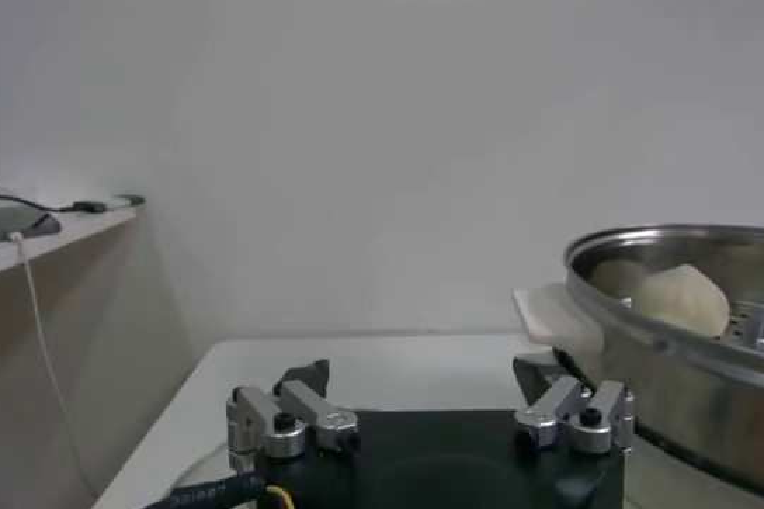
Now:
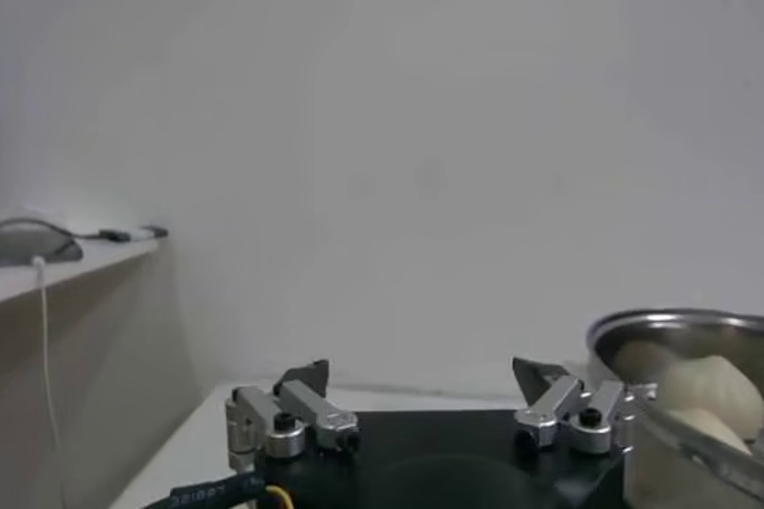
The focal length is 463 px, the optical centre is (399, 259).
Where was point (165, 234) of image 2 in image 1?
[141, 201]
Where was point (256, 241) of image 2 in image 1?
[234, 200]
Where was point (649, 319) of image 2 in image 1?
[621, 238]
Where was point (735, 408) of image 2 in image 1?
[702, 311]
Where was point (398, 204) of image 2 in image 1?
[373, 150]
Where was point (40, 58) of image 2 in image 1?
out of view
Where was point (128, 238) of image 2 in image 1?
[104, 208]
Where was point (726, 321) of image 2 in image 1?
[692, 233]
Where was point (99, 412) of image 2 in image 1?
[99, 383]
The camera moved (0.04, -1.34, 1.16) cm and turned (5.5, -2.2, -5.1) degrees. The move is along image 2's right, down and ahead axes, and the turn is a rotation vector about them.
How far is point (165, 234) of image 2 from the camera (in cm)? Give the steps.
Match in image 1: (141, 201)
Lens distortion: small
With the camera's turn undone = (141, 201) rotated by (-5.5, 2.2, 5.1) degrees = (170, 225)
Shift in y = 225 - 234 = -9 px, too small to triangulate
Depth ≈ 64.2 cm
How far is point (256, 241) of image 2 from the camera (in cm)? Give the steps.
Match in image 1: (234, 200)
Lens distortion: small
With the camera's turn undone = (234, 200) rotated by (-5.5, 2.2, 5.1) degrees = (259, 232)
Shift in y = 232 - 241 = -9 px, too small to triangulate
Depth ≈ 64.8 cm
